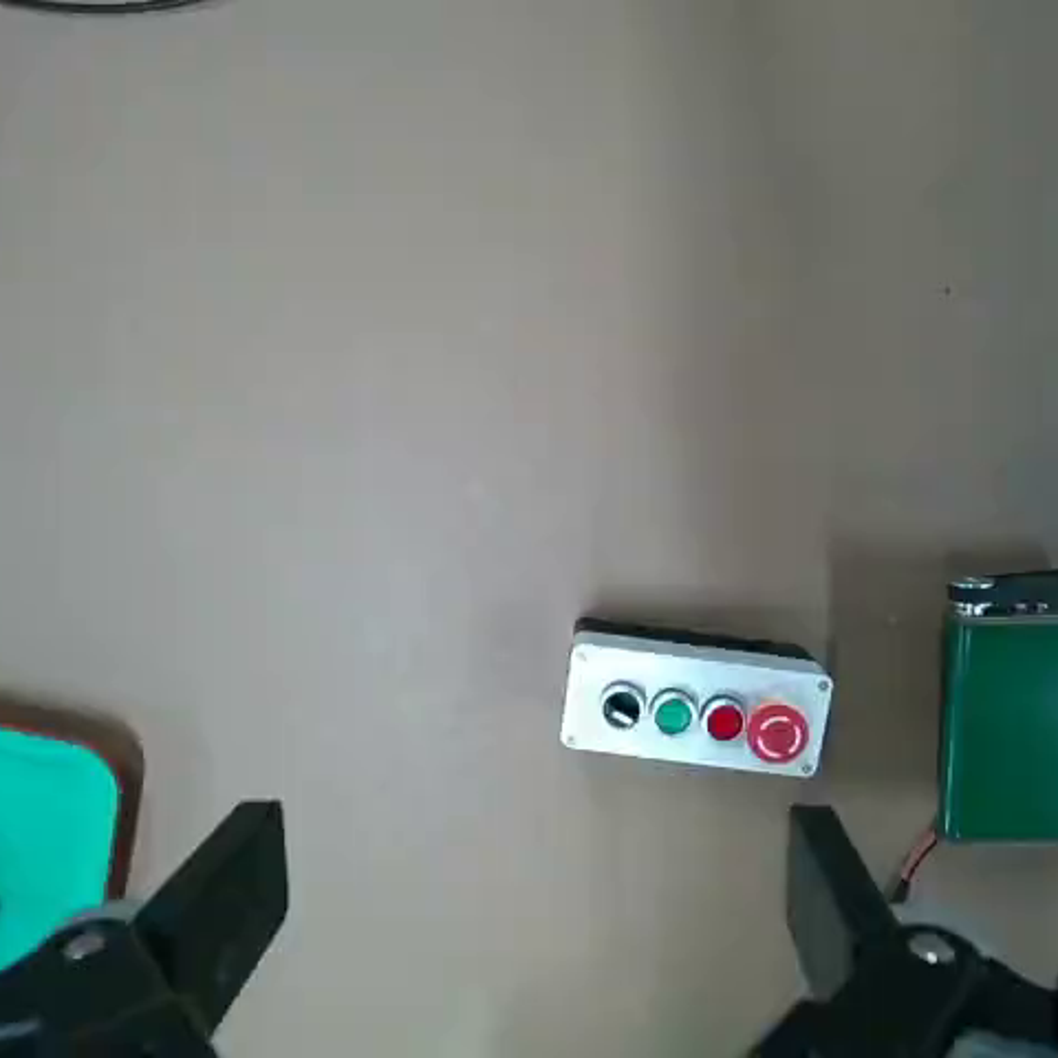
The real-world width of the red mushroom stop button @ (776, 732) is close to 3.8 cm.
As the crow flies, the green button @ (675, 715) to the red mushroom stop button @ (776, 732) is 6.4 cm.
